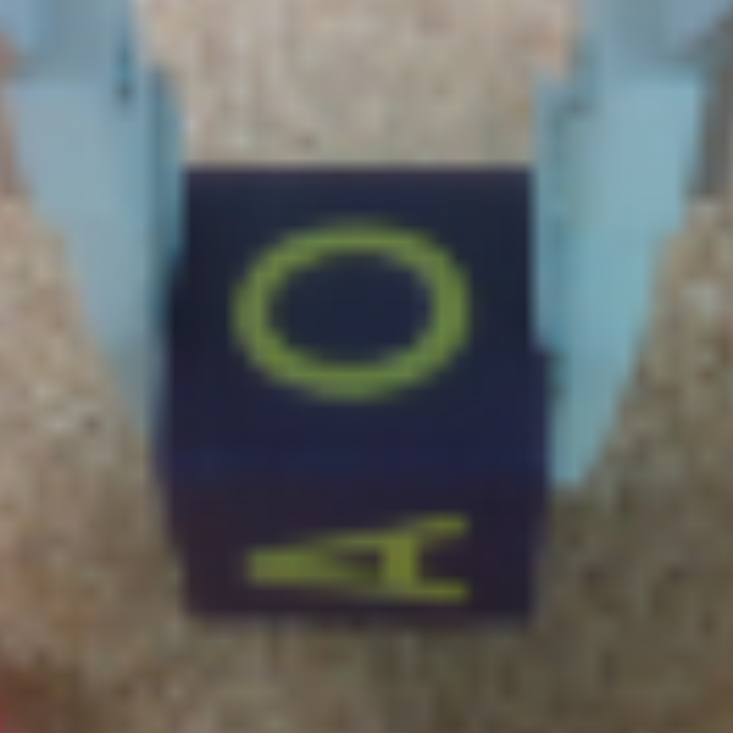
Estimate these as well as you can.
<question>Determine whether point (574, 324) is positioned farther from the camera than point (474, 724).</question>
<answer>nope</answer>
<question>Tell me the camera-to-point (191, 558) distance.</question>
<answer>Roughly 19.7 cm.</answer>
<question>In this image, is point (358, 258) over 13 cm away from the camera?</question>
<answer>yep</answer>
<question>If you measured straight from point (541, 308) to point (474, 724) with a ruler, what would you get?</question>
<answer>Around 5.5 cm, point to point.</answer>
